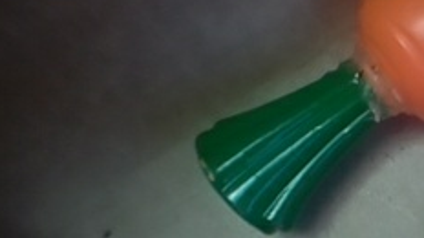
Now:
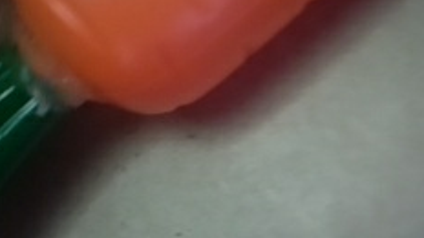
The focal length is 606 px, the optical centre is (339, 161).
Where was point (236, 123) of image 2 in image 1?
out of view
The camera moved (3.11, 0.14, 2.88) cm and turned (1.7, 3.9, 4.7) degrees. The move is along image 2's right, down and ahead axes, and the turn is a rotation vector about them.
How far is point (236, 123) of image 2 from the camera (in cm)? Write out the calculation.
Same point in image 1: out of view, so can't triangulate
Depth by eye: about 8.3 cm
